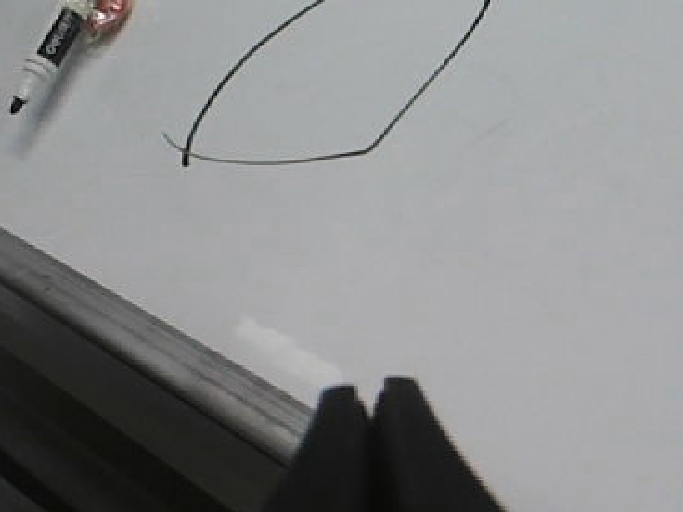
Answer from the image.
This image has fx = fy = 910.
Q: Say whether the spot at pixel x=141, y=271 is located less than 80 centimeters from the camera that shot this.
A: yep
Q: What depth would a depth sensor at the camera report for the spot at pixel x=411, y=219? A rough figure will do.
A: 36 centimeters
Q: Does the spot at pixel x=654, y=349 sit beyond the 51 centimeters mark from the camera?
A: nope
Q: What distance separates the spot at pixel x=52, y=435 from the camera? A rough figure will do.
A: 50 centimeters
Q: Check whether the spot at pixel x=249, y=2 lies at a greater depth than the spot at pixel x=492, y=39.
A: yep
Q: So how far away from us is the spot at pixel x=331, y=179 in this picture? A rough figure will do.
A: 38 centimeters
